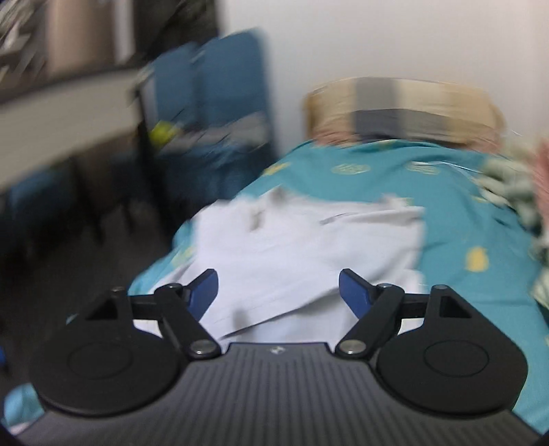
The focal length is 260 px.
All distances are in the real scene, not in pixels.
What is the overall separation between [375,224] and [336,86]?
2.298 feet

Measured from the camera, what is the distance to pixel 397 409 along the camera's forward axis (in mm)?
33

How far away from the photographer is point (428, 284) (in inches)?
8.43

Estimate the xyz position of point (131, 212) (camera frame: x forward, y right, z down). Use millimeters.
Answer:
(1325, -865, -11)

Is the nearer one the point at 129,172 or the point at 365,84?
the point at 365,84

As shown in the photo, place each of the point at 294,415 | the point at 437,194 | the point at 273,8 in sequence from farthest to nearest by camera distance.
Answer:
the point at 273,8 > the point at 437,194 > the point at 294,415

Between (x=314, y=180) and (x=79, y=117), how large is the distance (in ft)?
1.898

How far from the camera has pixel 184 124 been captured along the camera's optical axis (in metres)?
1.140

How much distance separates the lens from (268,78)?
1111 mm

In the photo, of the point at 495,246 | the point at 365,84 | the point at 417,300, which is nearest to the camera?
the point at 417,300

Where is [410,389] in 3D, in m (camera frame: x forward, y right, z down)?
(0.037, 0.026, 0.035)

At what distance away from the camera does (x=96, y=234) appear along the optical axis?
1.204m

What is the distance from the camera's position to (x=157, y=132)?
1006mm

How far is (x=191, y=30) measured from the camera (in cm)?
114.1

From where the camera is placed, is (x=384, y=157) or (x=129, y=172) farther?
(x=129, y=172)

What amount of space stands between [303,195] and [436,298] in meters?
0.358

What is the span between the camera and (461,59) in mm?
712

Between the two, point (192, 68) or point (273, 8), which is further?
point (192, 68)

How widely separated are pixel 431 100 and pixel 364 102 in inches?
8.94

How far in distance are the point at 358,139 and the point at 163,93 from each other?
107.0 centimetres

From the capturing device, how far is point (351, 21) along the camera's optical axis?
2.703ft

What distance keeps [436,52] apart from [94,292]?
1792 mm

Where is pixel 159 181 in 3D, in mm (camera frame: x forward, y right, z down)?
(745, -382, -104)
